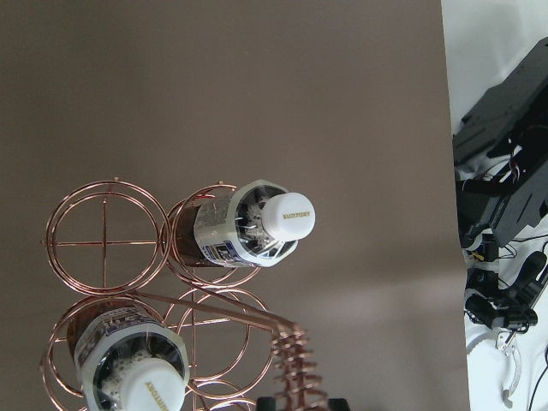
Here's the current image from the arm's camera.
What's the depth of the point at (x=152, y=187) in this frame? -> 49.9cm
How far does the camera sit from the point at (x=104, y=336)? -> 27.0cm
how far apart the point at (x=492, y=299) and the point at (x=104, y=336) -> 63.6cm
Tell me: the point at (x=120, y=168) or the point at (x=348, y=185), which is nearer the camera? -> The point at (x=120, y=168)
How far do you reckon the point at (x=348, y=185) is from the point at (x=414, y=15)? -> 30.8cm
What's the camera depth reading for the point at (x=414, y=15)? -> 64.3cm
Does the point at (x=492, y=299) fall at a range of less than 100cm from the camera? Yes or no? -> Yes
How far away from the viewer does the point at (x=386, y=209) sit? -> 60.4cm
